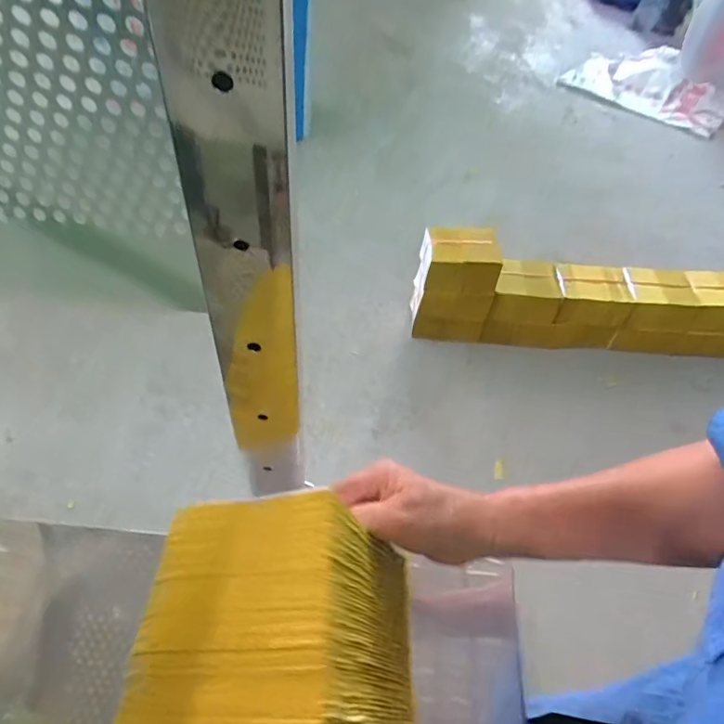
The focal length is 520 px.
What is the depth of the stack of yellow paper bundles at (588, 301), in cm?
169.2
